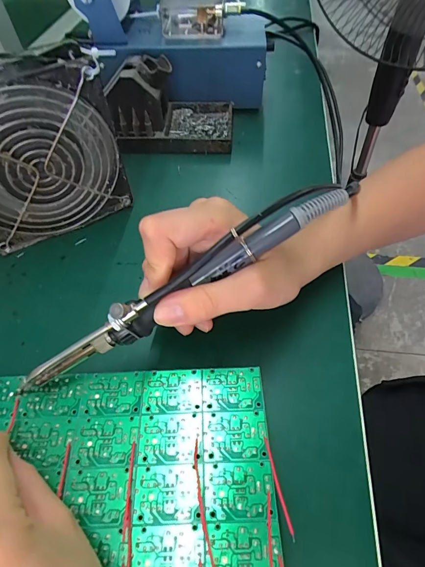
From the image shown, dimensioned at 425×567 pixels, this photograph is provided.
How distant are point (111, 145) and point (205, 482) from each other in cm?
23.6

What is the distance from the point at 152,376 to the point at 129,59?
1.013ft

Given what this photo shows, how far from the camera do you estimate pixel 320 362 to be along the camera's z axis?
8.74 inches

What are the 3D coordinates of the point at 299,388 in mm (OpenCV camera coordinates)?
(54, 65, 215)

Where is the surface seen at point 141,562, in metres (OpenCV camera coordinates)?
(-0.032, 0.126, 0.157)

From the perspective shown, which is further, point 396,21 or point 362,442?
point 396,21

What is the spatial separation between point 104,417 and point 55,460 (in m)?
0.031

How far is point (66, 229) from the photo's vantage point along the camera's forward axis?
0.294m

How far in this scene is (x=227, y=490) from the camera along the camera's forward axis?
6.80 inches

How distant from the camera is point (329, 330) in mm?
231

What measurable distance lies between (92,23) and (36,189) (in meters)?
0.210

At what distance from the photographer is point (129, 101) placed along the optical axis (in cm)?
33.1

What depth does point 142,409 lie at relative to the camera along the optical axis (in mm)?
197

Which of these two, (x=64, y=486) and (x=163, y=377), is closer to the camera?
(x=64, y=486)

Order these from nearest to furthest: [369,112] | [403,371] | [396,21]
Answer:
[396,21] < [369,112] < [403,371]

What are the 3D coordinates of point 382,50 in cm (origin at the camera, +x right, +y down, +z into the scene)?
(25.8, -35.5, 52.7)

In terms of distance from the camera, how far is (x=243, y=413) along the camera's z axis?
0.195 m

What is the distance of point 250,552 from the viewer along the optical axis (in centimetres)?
15.8

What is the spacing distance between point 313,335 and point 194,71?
0.308m

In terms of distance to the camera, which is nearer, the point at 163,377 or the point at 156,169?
the point at 163,377

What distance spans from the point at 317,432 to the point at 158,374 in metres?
0.098

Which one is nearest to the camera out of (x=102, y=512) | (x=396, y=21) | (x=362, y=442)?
(x=102, y=512)

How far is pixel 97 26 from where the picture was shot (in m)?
0.348
